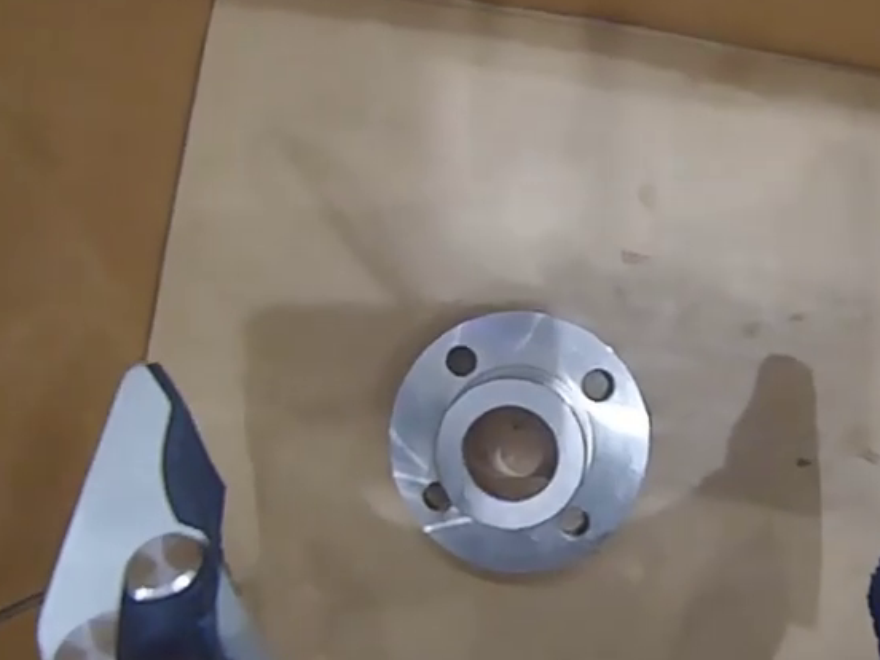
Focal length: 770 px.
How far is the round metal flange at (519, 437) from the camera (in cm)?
16.2
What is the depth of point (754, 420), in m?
0.17
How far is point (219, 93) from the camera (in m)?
0.17
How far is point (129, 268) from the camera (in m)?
0.17
